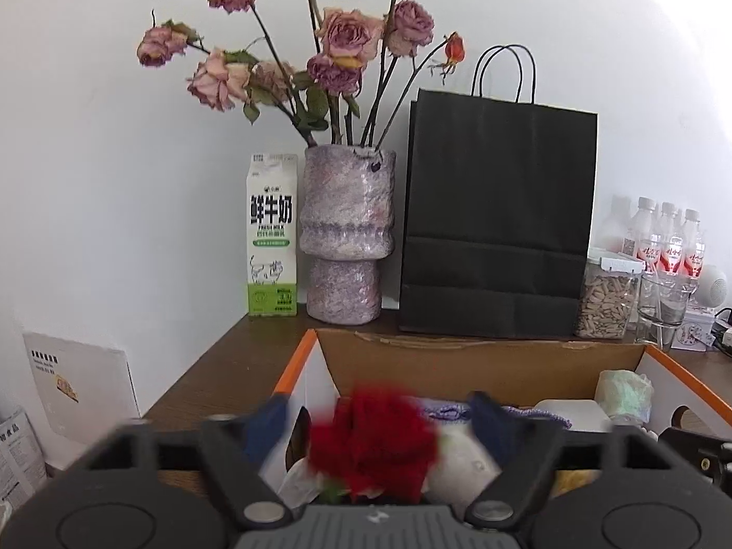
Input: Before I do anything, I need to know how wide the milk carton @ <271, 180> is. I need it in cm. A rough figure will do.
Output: 7 cm.
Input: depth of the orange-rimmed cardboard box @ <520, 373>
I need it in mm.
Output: 337 mm.
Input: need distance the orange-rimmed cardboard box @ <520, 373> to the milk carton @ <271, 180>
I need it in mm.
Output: 404 mm.
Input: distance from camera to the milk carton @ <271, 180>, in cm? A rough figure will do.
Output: 51 cm.
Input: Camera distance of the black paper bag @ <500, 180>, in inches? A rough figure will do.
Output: 19 in.
